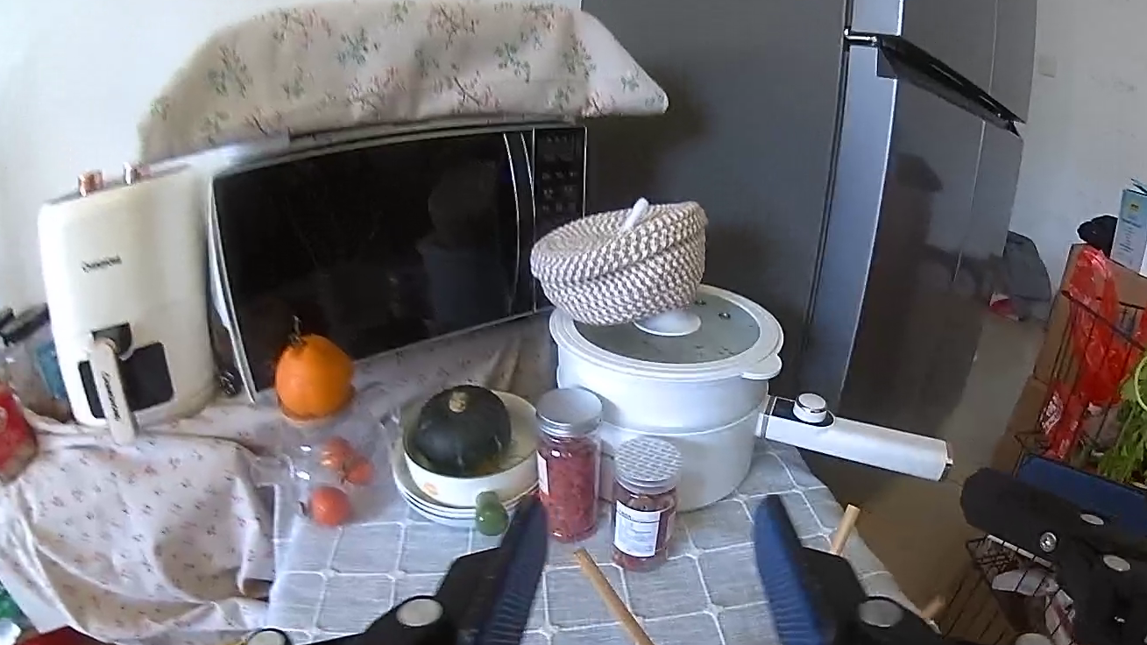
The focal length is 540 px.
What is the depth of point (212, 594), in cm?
48.9
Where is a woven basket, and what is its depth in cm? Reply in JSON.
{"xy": [625, 265], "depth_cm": 47.4}
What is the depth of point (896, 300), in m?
0.706
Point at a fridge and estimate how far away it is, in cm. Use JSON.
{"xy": [787, 68], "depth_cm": 59.1}
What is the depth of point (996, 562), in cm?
59.5
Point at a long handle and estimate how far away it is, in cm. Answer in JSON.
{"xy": [877, 446], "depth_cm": 52.4}
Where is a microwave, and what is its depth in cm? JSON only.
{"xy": [392, 252], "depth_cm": 54.0}
